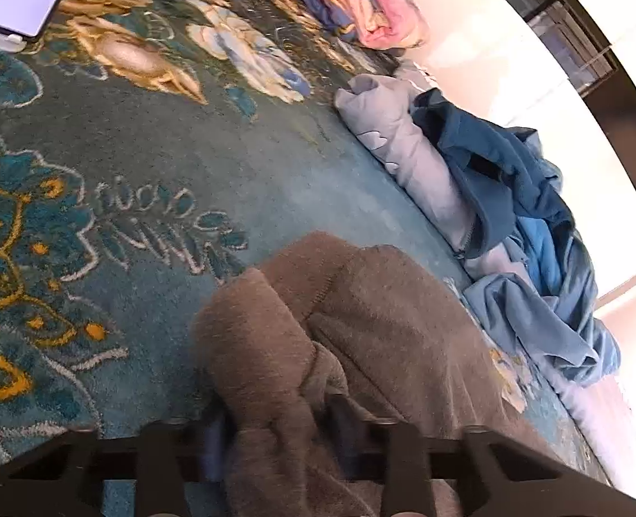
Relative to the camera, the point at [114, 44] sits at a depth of 27.2 cm.
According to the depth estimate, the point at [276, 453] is 12.5 cm from the camera.
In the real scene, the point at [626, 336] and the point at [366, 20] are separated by 325.1 cm, point to point.
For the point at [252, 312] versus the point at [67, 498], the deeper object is the point at [252, 312].
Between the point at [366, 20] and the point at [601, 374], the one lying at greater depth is the point at [366, 20].
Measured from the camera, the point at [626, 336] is 272.5 cm away.
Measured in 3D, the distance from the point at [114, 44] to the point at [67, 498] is 32.6 cm.
